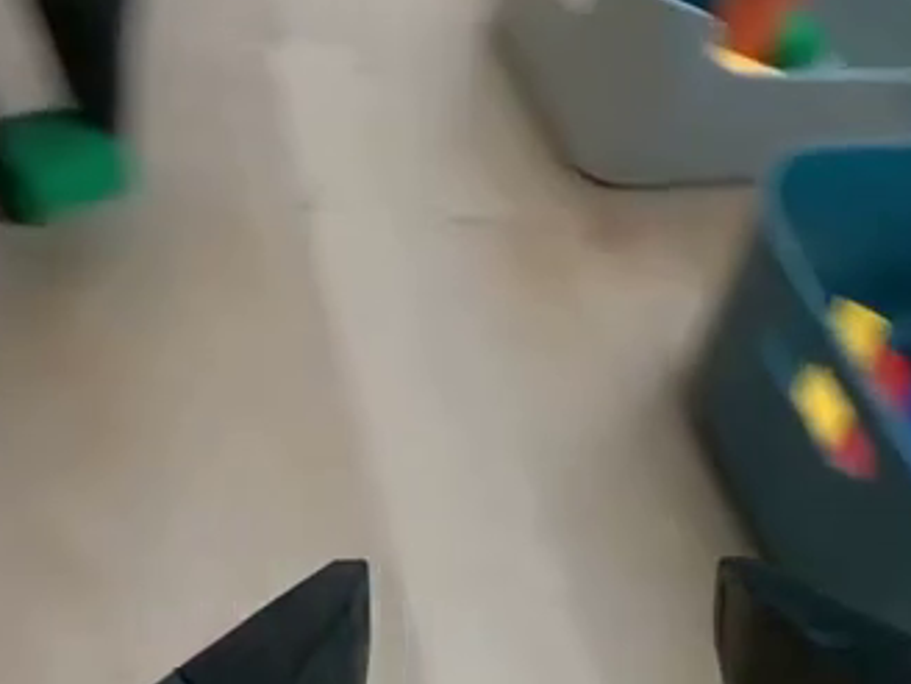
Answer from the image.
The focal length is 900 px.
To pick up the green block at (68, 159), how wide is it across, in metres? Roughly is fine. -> About 0.03 m.
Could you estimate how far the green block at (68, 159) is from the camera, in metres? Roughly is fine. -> About 0.25 m.
